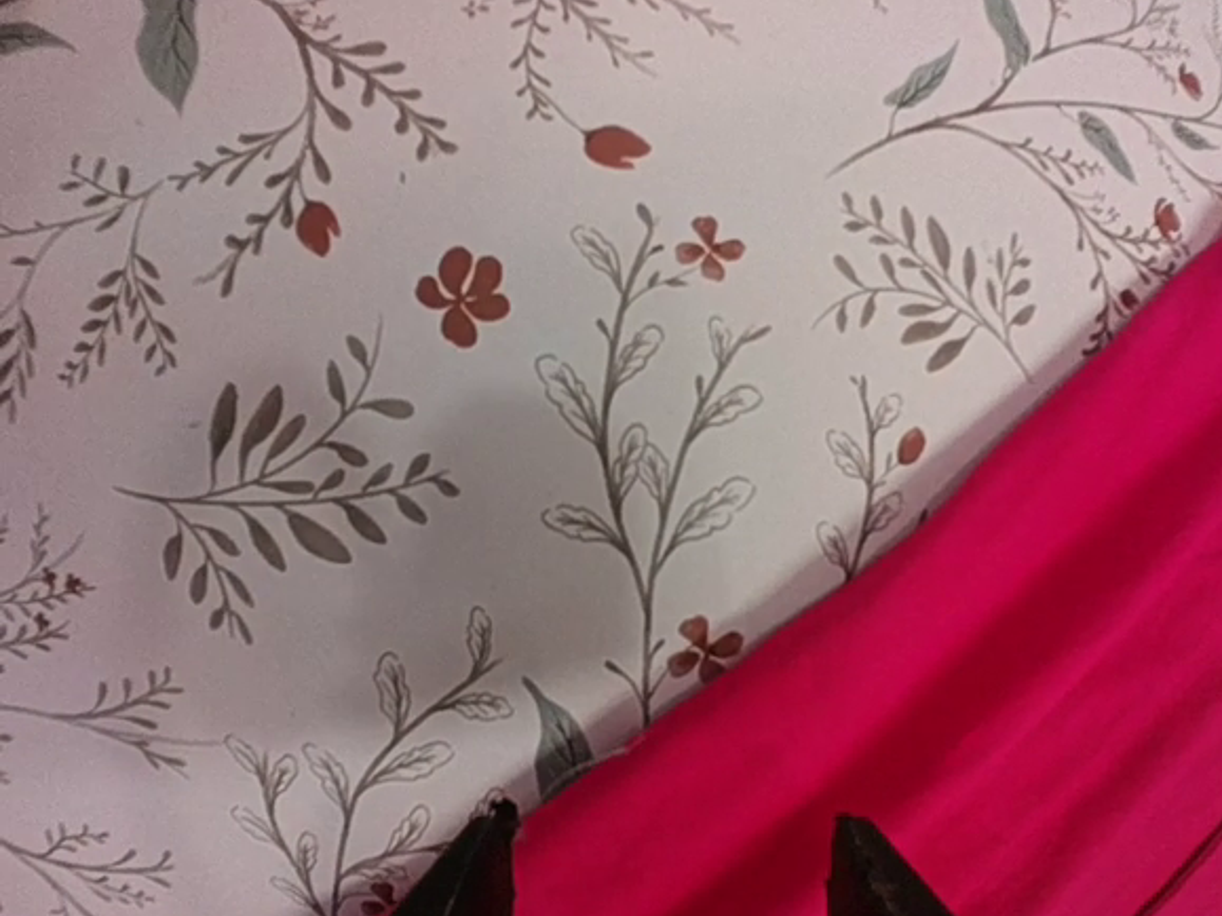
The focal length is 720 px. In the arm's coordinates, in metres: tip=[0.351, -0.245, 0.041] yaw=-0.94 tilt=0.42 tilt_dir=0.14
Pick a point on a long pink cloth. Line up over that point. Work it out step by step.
Long pink cloth: pixel (1081, 697)
Spot straight below the gripper: (630, 743)
Error right in the picture ≈ 0.108 m
Error up in the picture ≈ -0.005 m, after correcting for the viewing angle (in raw pixels, the point is above the landing spot)
Picture right, in the arm's axes = (cos(yaw), sin(yaw)) = (cos(-0.94), sin(-0.94)) = (0.590, -0.808)
Picture up, in the arm's axes = (-sin(yaw), cos(yaw)) = (0.808, 0.590)
Move = error right × picture right + error up × picture up = 0.108 × (0.590, -0.808) + (-0.005) × (0.808, 0.590) = (0.060, -0.090) m
Goal = tip + move = (0.351, -0.245) + (0.060, -0.090) = (0.411, -0.335) m
Length of the move = √(0.060² + (-0.090)²) = 0.108 m
Lined up before moving (within 0.02 m)? 0.108 ≥ 0.02, so no
